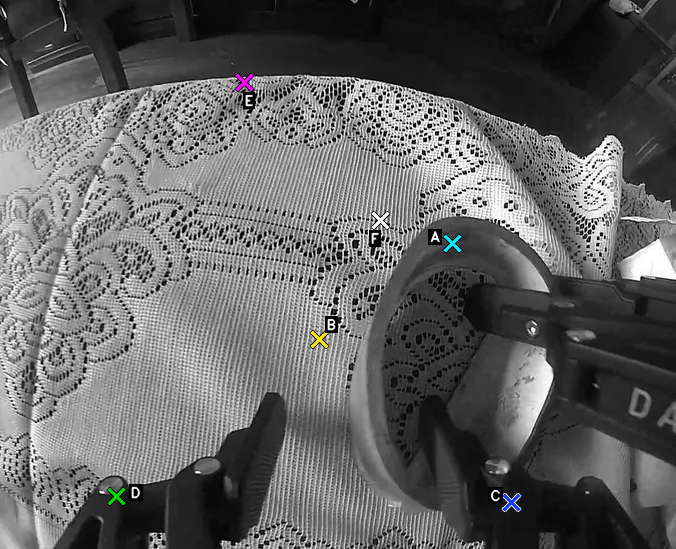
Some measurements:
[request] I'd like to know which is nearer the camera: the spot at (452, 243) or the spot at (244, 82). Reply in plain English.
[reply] The spot at (452, 243) is closer to the camera.
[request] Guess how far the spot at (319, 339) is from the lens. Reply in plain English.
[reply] Its depth is about 13.5 cm.
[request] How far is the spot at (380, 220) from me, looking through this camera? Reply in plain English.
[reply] Somewhere near 15.6 cm.
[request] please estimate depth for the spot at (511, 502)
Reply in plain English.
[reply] Close to 5.5 cm.
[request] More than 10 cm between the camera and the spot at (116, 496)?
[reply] No.
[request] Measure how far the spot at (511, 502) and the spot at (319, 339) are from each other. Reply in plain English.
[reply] Around 9.5 cm.
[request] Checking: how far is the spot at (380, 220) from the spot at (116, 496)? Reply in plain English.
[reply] My estimate is 14.7 cm.
